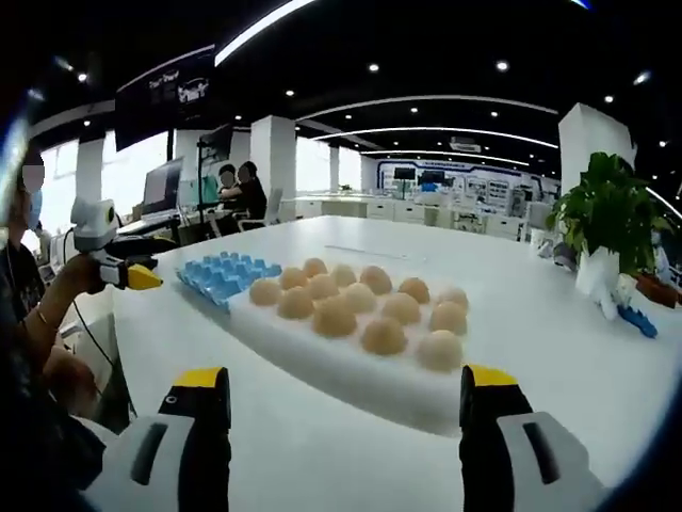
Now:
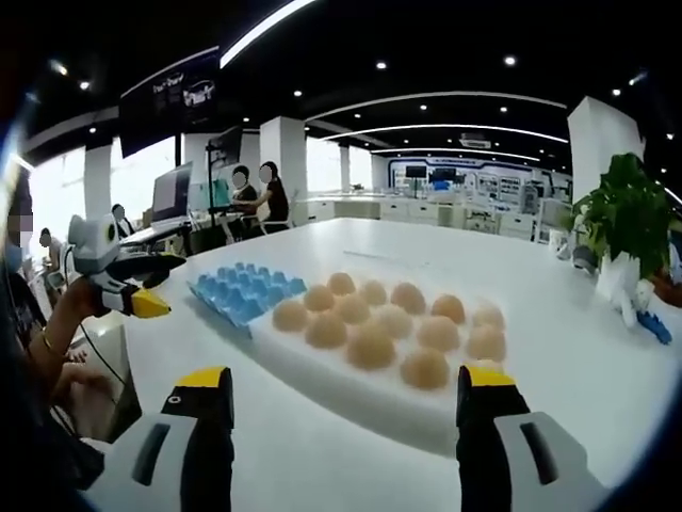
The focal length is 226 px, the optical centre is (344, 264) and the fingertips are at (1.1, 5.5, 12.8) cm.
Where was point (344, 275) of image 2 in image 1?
[318, 260]
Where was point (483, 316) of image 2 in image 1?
[446, 297]
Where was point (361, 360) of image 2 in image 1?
[324, 329]
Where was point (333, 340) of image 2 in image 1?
[301, 313]
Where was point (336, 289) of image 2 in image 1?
[310, 273]
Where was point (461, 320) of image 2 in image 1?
[426, 300]
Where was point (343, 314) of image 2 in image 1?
[313, 292]
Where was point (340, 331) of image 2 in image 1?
[308, 305]
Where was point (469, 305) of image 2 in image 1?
[434, 288]
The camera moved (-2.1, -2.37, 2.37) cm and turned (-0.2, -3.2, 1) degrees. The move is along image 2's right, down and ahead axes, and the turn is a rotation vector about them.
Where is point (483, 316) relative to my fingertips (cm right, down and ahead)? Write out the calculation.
In image 1: (446, 297)
Lens distortion: too large to triangulate
Depth by eye ≈ 21.4 cm
Right of the camera ≈ 15.5 cm
Down from the camera ≈ 5.8 cm
From the fingertips = (right, down, depth) - fingertips = (15.5, 5.8, 21.4) - (1.1, 5.5, 12.8) = (14.4, 0.3, 8.6) cm
Between the fingers? no
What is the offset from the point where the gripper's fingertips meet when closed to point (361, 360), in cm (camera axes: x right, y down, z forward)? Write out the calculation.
In image 1: (324, 329)
Lens distortion: too large to triangulate
Depth by eye ≈ 18.8 cm
Right of the camera ≈ 1.5 cm
Down from the camera ≈ 8.5 cm
From the fingertips = (right, down, depth) - fingertips = (1.5, 8.5, 18.8) - (1.1, 5.5, 12.8) = (0.4, 3.0, 6.0) cm
Between the fingers? no
